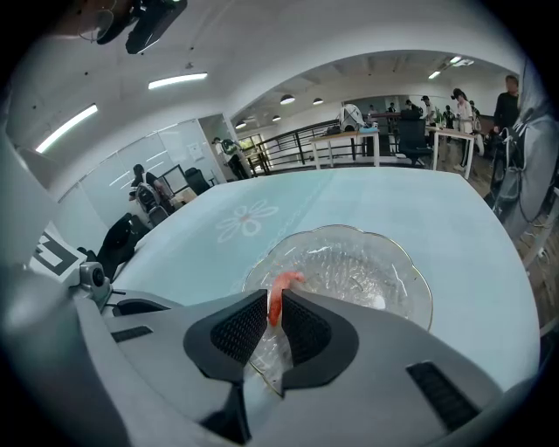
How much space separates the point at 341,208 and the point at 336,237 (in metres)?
0.105

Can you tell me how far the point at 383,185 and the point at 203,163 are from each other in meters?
3.807

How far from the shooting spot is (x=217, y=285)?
170mm

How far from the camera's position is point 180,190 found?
2046 mm

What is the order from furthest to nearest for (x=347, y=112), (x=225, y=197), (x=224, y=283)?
(x=347, y=112) > (x=225, y=197) > (x=224, y=283)

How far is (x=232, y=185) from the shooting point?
0.633 meters

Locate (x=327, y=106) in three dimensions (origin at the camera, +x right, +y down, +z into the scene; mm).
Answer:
(1983, -4800, 4081)

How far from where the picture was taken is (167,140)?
222.3 cm

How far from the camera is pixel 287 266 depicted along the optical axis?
0.441 ft

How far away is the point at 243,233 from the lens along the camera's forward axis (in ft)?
0.839

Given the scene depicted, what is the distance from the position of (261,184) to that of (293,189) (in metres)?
0.172

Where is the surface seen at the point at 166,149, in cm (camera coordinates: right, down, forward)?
(-258.8, -177.5, 226.9)

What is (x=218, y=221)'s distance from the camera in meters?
0.342

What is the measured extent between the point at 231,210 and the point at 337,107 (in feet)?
20.967

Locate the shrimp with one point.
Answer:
(277,293)

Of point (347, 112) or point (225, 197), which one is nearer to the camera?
point (225, 197)

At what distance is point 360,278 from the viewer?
10.9 cm
